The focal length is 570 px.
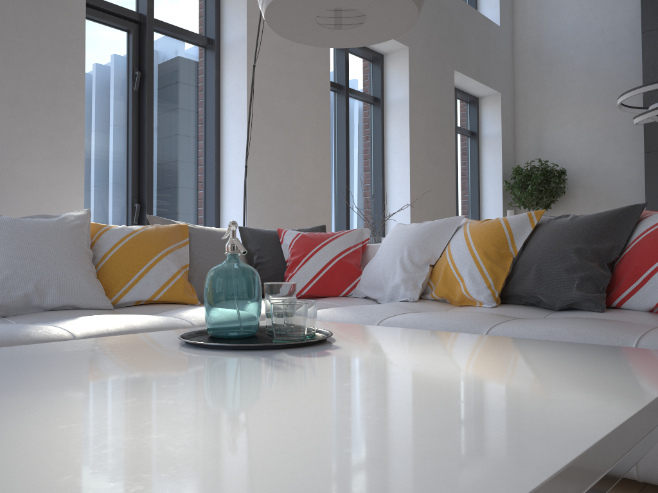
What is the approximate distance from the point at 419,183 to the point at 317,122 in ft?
5.66

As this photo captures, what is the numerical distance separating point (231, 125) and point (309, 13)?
2.82 meters

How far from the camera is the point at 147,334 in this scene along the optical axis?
135 centimetres

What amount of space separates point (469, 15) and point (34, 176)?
19.5 ft

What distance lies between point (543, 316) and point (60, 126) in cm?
292

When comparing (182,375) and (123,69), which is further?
(123,69)

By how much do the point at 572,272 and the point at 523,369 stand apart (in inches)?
54.3

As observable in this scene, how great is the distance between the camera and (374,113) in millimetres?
6501

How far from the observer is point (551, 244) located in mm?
2234

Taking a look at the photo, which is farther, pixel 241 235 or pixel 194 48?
pixel 194 48

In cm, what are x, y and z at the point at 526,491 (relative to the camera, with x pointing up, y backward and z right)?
(-17, -41, 14)

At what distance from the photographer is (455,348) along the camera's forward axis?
1.10 meters

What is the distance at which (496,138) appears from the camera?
26.3ft

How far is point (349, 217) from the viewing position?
19.6ft

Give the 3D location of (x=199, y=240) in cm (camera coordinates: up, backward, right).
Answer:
(3, -283, -64)

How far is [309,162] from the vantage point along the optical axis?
5.04 metres

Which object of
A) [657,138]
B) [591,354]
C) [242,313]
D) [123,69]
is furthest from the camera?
[657,138]

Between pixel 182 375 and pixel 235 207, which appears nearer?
pixel 182 375

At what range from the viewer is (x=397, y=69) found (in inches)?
251

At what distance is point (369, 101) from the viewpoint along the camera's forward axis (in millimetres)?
6419

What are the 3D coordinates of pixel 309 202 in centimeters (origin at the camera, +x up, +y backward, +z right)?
(39, -503, -17)

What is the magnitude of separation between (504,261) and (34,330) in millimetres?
1746

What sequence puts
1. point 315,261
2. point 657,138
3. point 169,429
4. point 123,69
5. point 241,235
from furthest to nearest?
point 657,138, point 123,69, point 241,235, point 315,261, point 169,429
